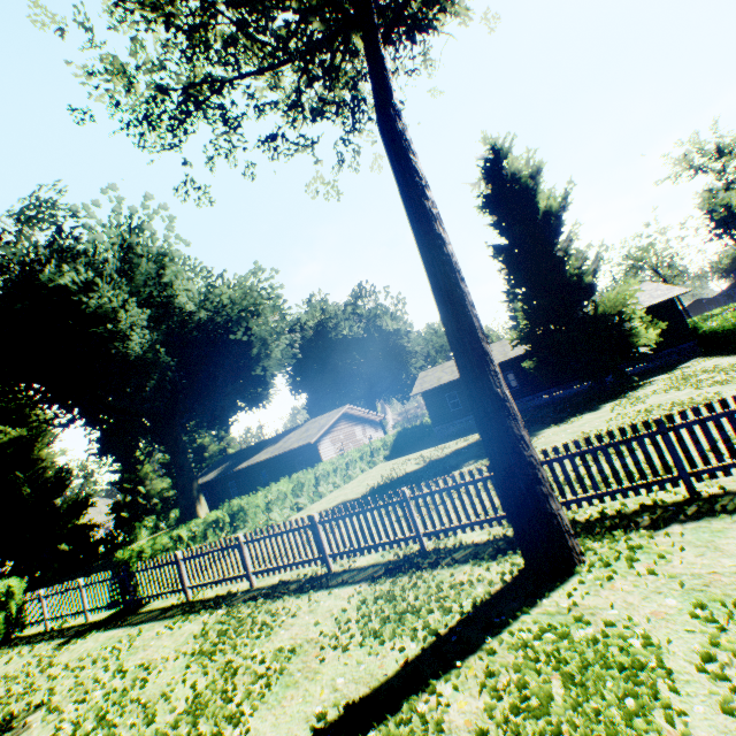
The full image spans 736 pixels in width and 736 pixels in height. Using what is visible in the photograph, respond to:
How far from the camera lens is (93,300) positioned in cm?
2089

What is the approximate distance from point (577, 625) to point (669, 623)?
865 mm

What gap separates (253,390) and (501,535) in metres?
27.6

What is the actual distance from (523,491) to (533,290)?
79.3 ft

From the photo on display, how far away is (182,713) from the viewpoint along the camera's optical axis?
203 inches

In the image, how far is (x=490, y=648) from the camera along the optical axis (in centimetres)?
422

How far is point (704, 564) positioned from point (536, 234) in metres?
26.3

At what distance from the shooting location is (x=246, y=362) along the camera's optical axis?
3031cm

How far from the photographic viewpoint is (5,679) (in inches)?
373

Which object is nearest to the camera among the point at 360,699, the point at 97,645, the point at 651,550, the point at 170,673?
the point at 360,699

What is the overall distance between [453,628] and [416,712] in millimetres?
1304

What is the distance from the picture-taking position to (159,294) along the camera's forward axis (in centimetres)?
2669

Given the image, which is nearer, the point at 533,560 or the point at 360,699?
the point at 360,699

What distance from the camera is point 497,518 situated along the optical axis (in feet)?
24.5

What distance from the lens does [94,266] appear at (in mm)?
23922

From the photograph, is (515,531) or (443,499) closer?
(515,531)

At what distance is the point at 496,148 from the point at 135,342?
95.4ft

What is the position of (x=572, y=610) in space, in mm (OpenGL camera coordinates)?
(2481, -2942, -4473)

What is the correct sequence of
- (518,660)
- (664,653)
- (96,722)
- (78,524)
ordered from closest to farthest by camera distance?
(664,653)
(518,660)
(96,722)
(78,524)

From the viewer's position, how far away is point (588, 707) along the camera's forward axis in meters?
3.17

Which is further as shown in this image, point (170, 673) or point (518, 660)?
point (170, 673)

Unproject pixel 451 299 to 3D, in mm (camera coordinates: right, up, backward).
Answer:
(1380, 1132, -6090)

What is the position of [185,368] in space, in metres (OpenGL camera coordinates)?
(-14.93, -0.05, -30.14)
